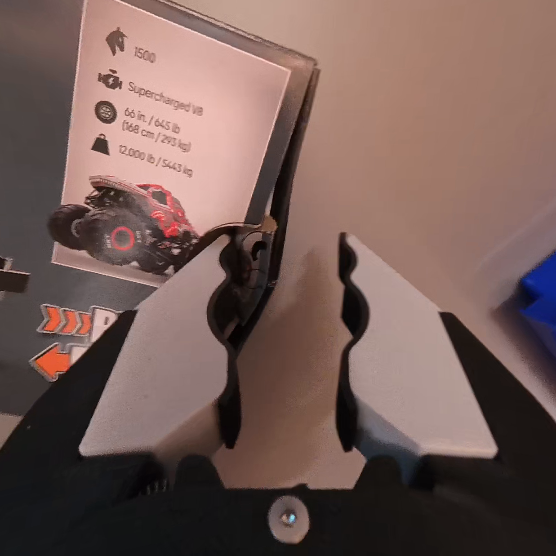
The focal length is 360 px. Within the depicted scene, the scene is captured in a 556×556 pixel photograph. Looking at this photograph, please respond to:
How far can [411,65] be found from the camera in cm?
18.4

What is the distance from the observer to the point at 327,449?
26.8 cm

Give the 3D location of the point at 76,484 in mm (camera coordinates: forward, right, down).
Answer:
(59, -32, 32)

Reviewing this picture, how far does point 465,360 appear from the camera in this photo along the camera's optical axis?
0.078 meters

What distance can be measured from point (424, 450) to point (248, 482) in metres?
0.245

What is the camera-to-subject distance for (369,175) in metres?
0.201

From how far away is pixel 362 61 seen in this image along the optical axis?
181mm

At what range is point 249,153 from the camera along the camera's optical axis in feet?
0.352

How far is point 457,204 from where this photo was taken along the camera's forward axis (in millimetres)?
212

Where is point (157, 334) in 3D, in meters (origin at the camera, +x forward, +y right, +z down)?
(0.086, -0.028, 0.013)

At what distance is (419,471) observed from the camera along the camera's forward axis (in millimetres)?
64

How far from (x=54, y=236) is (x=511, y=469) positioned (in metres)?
0.127

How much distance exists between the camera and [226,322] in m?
0.110

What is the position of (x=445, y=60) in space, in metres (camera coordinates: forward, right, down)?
(0.184, 0.088, -0.115)
